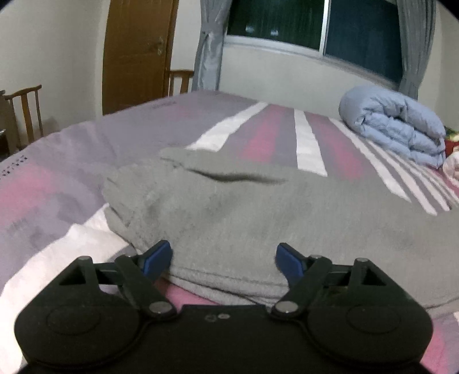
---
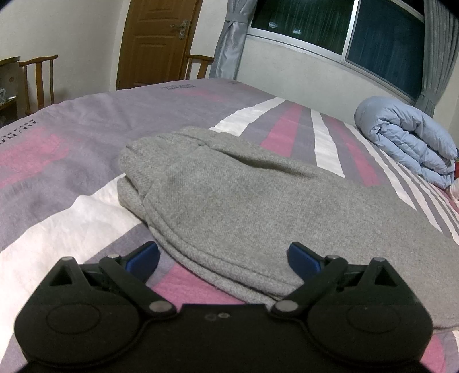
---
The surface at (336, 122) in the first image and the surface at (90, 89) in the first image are 2.22 m apart.
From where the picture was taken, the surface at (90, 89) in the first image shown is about 1.70 m away.
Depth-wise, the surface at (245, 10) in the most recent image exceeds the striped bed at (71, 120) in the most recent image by 0.88 m.
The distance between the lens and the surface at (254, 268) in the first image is 0.14 m.
